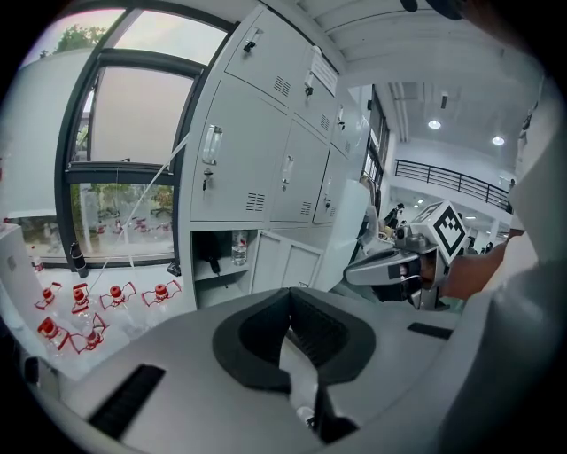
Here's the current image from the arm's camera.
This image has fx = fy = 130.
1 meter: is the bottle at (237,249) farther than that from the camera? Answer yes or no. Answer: no
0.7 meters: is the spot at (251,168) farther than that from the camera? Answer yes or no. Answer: no
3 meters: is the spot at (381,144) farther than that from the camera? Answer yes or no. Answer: yes
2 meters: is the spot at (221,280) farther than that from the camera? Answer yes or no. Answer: no
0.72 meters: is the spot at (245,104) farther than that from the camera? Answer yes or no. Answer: no
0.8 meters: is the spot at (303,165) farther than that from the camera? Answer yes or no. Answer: no
